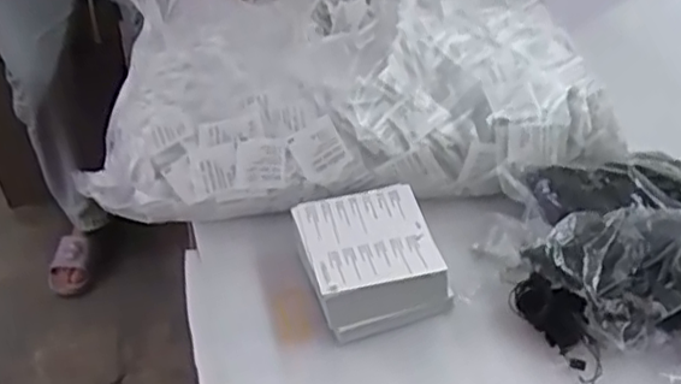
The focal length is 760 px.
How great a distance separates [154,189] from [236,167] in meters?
0.068

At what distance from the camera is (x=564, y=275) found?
497 mm

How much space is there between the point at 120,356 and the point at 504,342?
1384 millimetres

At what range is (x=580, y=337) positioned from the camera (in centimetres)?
52.1

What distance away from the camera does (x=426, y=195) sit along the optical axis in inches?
25.16

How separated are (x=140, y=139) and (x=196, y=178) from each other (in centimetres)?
6.8

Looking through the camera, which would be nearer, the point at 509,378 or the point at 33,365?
the point at 509,378

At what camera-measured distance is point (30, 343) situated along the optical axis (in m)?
1.847

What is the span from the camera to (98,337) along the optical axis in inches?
69.73

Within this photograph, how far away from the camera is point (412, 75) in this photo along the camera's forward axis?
25.64 inches

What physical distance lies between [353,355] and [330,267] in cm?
6.5

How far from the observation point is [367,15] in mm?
711

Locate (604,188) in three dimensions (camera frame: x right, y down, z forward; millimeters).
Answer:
(202, -3, 574)

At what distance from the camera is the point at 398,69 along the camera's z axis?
65.1 centimetres

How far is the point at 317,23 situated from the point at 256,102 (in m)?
0.135

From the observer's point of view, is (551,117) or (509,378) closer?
(509,378)

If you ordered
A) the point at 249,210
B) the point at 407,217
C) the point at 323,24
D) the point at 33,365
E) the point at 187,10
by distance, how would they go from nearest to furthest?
the point at 407,217, the point at 249,210, the point at 323,24, the point at 187,10, the point at 33,365

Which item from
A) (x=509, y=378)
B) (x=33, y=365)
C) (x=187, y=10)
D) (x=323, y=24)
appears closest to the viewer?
(x=509, y=378)

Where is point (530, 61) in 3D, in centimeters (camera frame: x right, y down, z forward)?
(16.4, -11.3, 65.5)

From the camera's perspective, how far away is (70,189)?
165.4cm

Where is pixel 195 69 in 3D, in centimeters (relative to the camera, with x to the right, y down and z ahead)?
(-13.2, -11.2, 70.1)

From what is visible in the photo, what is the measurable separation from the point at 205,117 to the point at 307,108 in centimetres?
8.9
